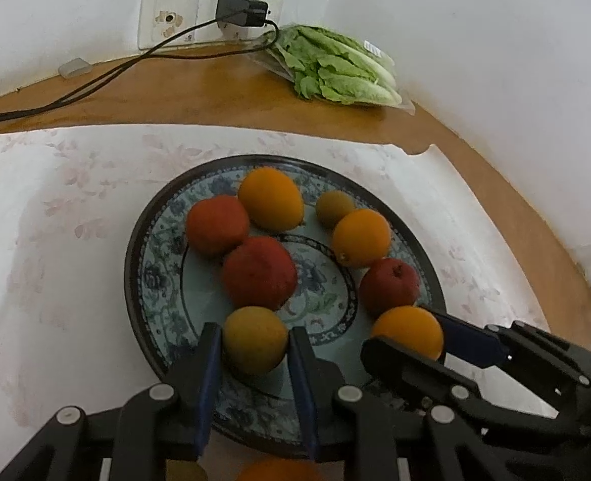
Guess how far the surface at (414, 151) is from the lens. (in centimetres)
36.2 cm.
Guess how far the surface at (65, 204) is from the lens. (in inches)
5.7 in.
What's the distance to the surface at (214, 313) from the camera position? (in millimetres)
134 mm.
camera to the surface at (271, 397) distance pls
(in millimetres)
118 mm.
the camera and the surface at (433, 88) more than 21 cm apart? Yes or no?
Yes.
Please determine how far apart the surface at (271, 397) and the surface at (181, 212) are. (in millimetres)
103 mm.
